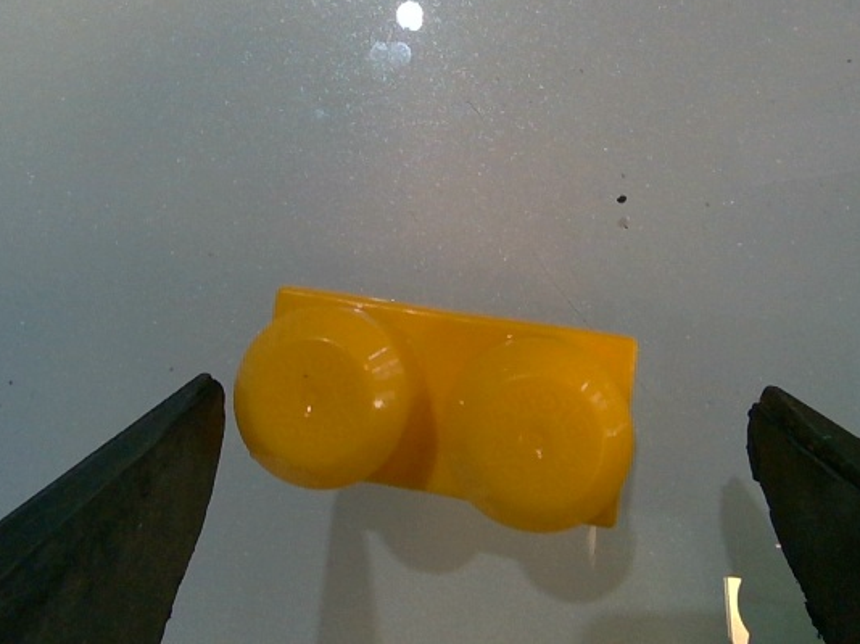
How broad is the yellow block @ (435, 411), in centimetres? About 2.8 cm.
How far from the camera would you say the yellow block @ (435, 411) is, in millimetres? About 100 mm.
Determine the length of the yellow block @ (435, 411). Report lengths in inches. About 2.3 in.
